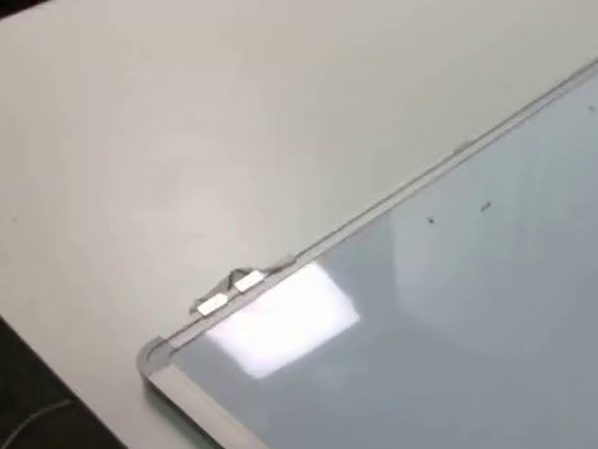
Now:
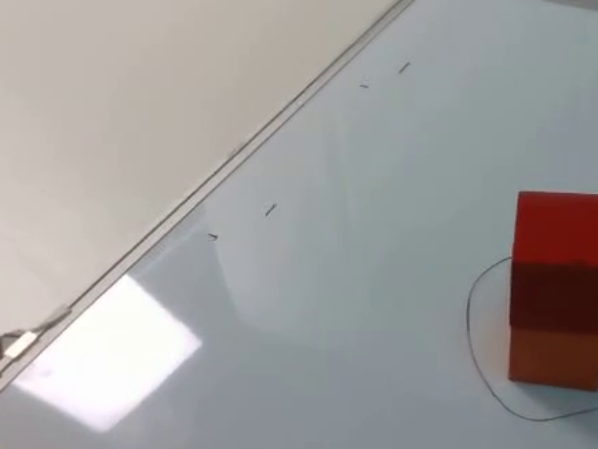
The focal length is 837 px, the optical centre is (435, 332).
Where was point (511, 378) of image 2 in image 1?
out of view
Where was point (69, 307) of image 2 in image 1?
[294, 258]
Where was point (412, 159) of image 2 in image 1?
out of view
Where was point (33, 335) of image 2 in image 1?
[260, 275]
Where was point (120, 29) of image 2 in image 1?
[373, 18]
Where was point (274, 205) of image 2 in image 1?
[491, 203]
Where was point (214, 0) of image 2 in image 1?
[461, 5]
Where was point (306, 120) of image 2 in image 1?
[532, 130]
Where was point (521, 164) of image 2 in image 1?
out of view
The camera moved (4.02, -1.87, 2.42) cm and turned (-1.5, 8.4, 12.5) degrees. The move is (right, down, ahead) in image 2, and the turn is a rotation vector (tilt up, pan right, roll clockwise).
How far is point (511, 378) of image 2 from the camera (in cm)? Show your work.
In image 1: out of view, so can't triangulate
Estimated depth ≈ 46.5 cm
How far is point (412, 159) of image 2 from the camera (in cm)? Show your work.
In image 1: out of view, so can't triangulate
Estimated depth ≈ 60.6 cm
